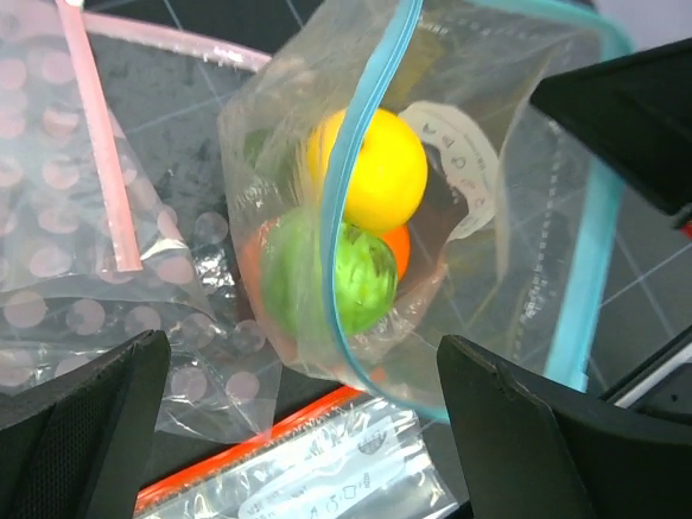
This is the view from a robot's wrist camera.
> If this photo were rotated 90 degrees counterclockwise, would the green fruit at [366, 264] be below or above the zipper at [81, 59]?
above
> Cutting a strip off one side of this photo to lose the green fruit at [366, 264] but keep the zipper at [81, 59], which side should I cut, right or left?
right
